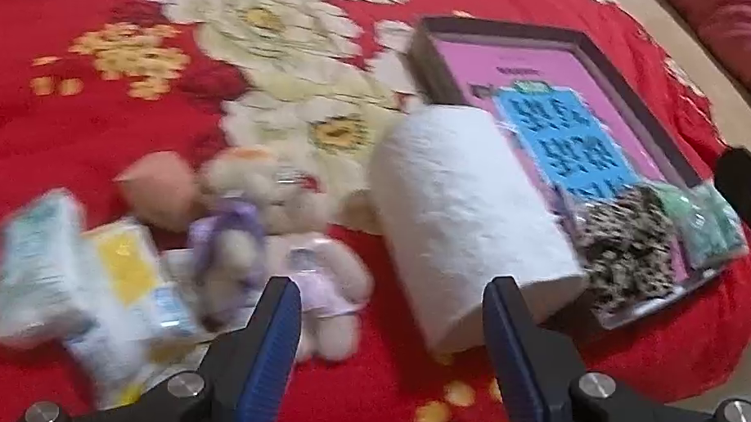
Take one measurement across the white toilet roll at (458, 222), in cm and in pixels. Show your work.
True size ≈ 9.1 cm
Edge pixels: (390, 250), (538, 191)
Size in pixels = √((538 − 390)² + (250 − 191)²) = 159 px
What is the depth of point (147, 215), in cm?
25.3
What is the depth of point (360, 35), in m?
0.447
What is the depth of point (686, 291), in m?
0.317
